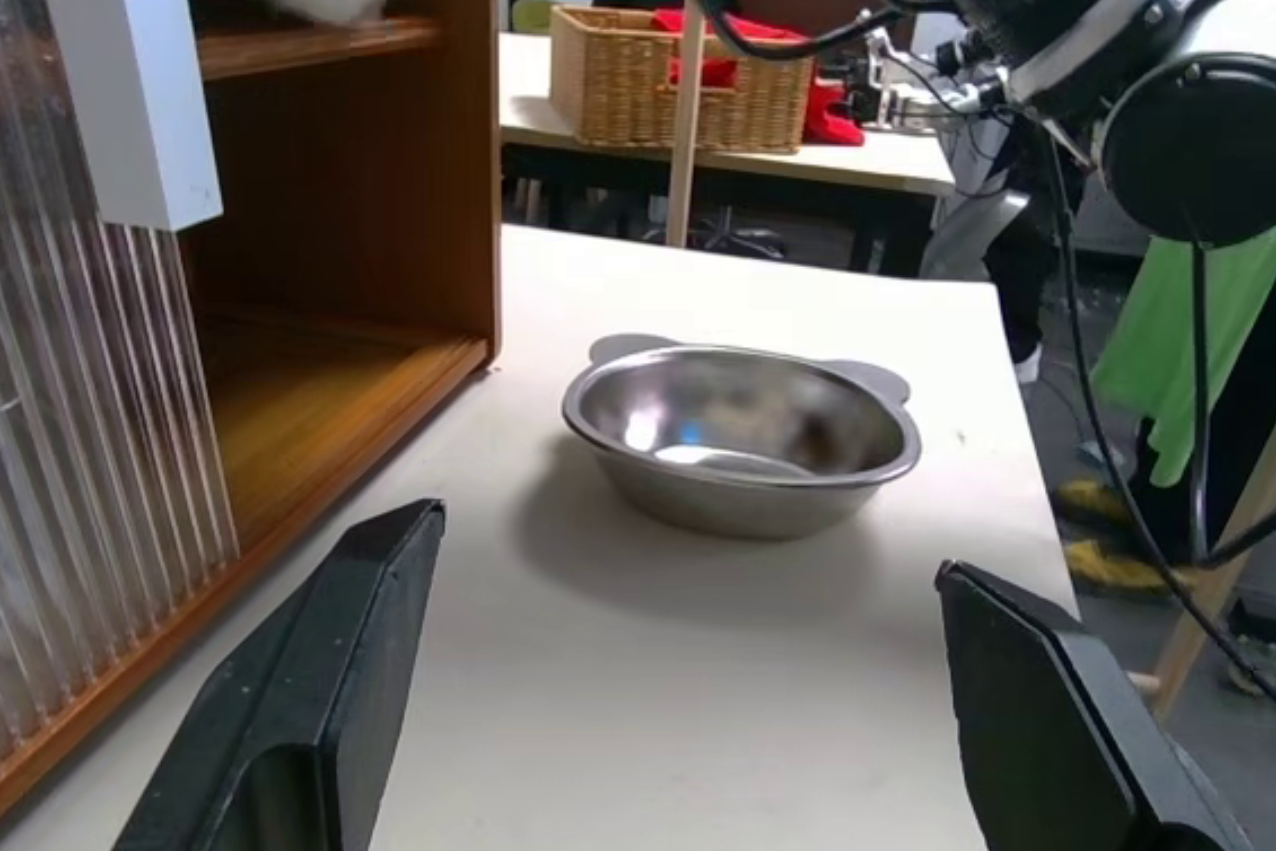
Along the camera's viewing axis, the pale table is 0.267 m out.
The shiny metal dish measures 0.133 m across.
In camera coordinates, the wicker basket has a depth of 0.971 m.
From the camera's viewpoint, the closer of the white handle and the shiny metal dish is the white handle.
